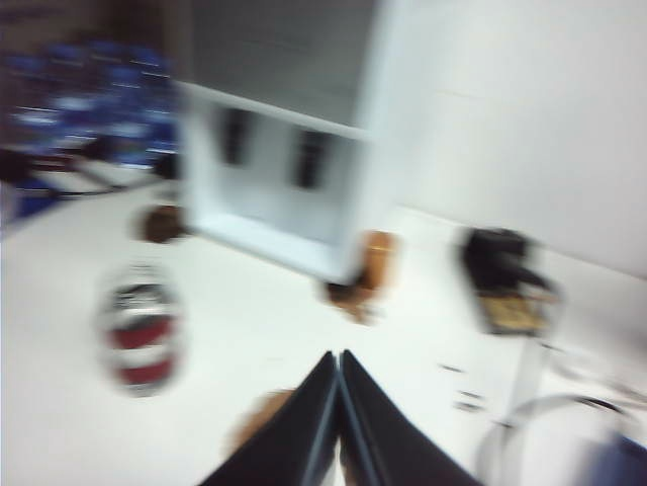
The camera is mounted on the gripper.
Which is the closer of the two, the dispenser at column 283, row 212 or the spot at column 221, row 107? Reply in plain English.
Checking the dispenser at column 283, row 212 against the spot at column 221, row 107, the one with less depth is the spot at column 221, row 107.

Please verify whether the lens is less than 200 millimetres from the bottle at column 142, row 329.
Nope.

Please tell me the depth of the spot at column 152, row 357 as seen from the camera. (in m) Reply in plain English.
The spot at column 152, row 357 has a depth from the camera of 0.419 metres.

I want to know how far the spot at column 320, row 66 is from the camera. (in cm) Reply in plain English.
The spot at column 320, row 66 lies at roughly 45.9 centimetres from the camera.

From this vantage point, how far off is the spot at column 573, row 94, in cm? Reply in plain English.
In this image, the depth of the spot at column 573, row 94 is roughly 63.3 centimetres.

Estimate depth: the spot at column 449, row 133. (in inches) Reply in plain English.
The spot at column 449, row 133 is at a depth of 28.7 inches.

